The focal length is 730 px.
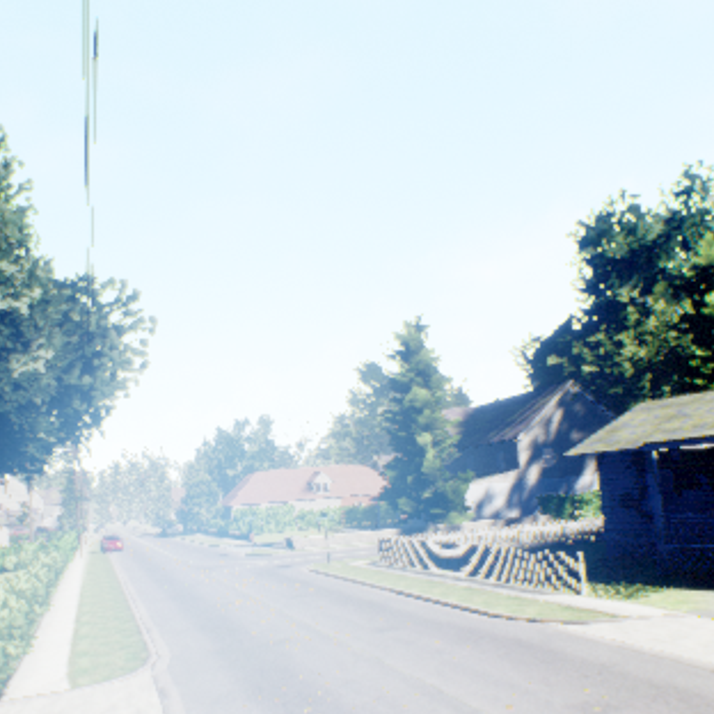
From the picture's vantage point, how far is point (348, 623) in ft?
63.6

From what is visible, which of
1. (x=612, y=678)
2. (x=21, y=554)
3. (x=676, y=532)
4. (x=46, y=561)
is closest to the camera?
(x=612, y=678)

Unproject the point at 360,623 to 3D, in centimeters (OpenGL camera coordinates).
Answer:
(5, -731, -1928)

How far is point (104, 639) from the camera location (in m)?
18.3

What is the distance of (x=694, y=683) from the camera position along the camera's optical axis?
12191 mm

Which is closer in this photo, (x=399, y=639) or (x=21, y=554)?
(x=399, y=639)

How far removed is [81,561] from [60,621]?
32787 millimetres

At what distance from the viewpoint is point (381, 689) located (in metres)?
12.5

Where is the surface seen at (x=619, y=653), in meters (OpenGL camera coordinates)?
(4.96, -5.82, -14.44)

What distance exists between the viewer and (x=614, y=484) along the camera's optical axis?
32088 mm

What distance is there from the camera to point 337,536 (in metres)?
50.6

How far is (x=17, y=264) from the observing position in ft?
87.2

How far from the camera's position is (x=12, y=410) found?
24.1m

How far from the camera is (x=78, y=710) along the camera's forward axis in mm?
11671

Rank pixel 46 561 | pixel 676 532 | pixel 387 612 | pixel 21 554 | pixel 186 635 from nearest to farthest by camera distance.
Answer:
pixel 186 635 → pixel 387 612 → pixel 676 532 → pixel 46 561 → pixel 21 554

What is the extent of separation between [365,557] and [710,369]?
2100cm

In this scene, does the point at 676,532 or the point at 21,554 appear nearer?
the point at 676,532

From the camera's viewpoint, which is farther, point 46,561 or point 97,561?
point 97,561

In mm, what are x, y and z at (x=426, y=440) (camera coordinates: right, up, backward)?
(4672, -6385, -53609)

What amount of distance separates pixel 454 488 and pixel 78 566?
1070 inches

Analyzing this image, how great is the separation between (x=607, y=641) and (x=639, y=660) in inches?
67.6

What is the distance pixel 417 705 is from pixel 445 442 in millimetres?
44329

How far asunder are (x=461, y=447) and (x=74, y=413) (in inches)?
1705
